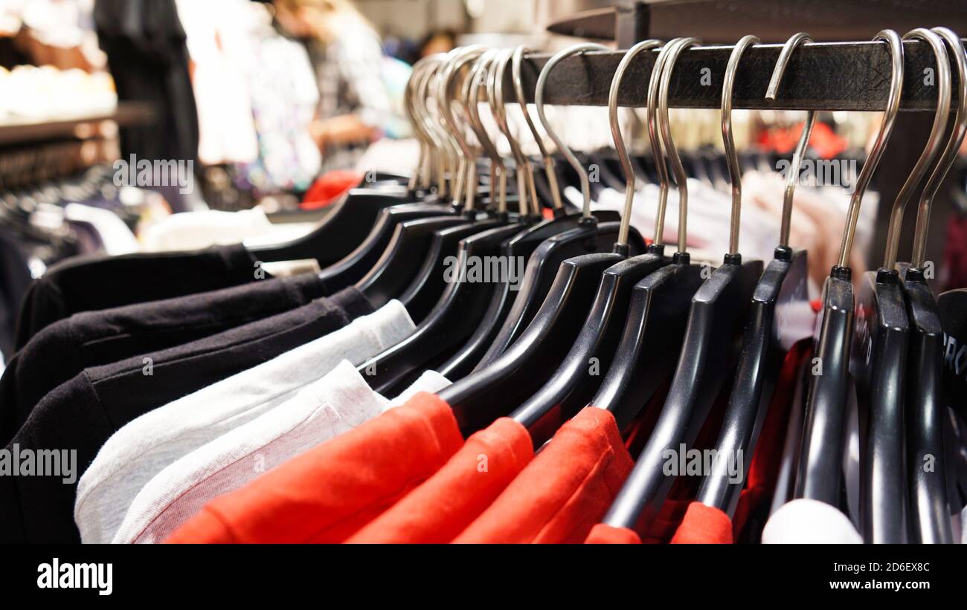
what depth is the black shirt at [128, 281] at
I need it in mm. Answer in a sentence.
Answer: The camera is separated from the black shirt at [128, 281] by 694 mm.
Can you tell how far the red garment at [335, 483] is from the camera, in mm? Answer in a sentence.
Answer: Along the camera's viewing axis, the red garment at [335, 483] is 390 mm out.
